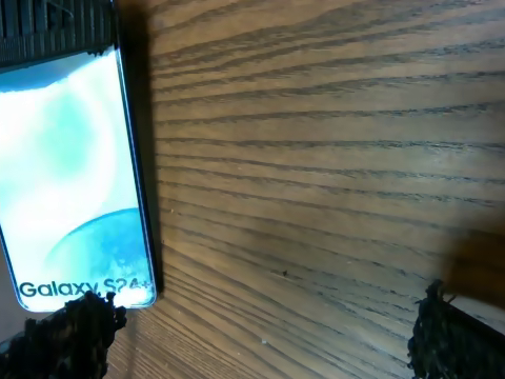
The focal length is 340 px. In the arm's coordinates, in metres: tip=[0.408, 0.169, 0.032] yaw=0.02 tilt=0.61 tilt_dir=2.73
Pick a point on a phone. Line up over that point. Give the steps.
Phone: pixel (46, 112)
Spot straight below the gripper: (325, 263)
Gap right in the picture ≈ -0.127 m
Gap up in the picture ≈ 0.057 m
Picture right, in the arm's axes = (cos(yaw), sin(yaw)) = (cos(0.02), sin(0.02)) = (1.000, 0.020)
Picture up, in the arm's axes = (-sin(yaw), cos(yaw)) = (-0.020, 1.000)
Move = gap right · picture right + gap up · picture up = -0.127 · (1.000, 0.020) + 0.057 · (-0.020, 1.000) = (-0.128, 0.054) m
Target = tip + move = (0.408, 0.169) + (-0.128, 0.054) = (0.280, 0.223) m
Length of the move = √((-0.128)² + 0.054²) = 0.139 m
Lined up before moving (within 0.02 m)? 0.139 ≥ 0.02, so no
